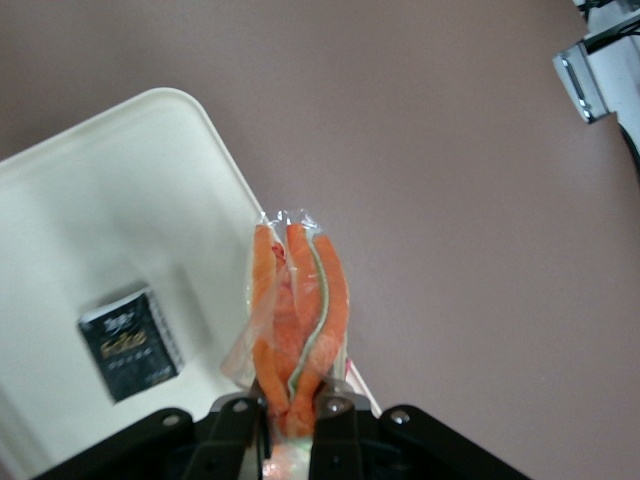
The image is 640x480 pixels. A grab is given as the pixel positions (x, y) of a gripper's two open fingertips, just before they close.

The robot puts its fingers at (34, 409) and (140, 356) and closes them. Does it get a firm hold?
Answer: No

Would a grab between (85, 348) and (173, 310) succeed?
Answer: Yes

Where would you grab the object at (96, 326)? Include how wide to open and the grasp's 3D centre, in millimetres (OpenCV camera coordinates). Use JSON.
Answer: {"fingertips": [[90, 361], [180, 321]], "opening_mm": 76, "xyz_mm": [-155, 83, 314]}

